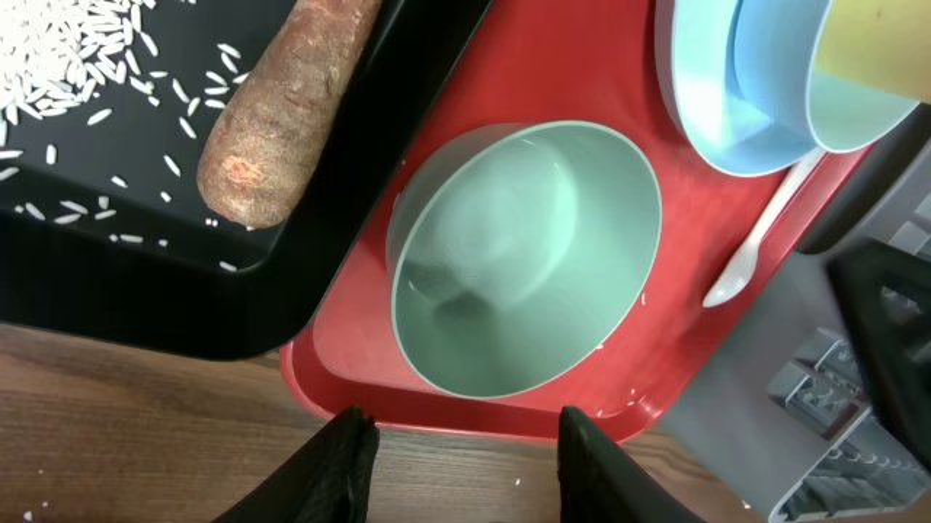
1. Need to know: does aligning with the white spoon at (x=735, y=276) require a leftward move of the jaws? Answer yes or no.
No
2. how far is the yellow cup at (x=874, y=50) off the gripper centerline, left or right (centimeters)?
Right: 16.3 cm
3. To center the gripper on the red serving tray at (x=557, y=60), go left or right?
Right
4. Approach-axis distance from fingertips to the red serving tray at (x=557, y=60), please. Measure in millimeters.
About 138 mm
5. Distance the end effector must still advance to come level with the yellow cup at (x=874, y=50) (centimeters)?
About 13.4 cm
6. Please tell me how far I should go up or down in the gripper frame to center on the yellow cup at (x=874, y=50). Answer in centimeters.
Up: 6.7 cm
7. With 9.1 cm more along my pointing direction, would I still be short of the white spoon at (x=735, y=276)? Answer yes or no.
Yes
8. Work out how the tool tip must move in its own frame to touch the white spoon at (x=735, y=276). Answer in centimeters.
Right: 18.3 cm; down: 7.6 cm; forward: 21.2 cm
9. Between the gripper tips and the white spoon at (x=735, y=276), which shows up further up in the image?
The white spoon at (x=735, y=276)
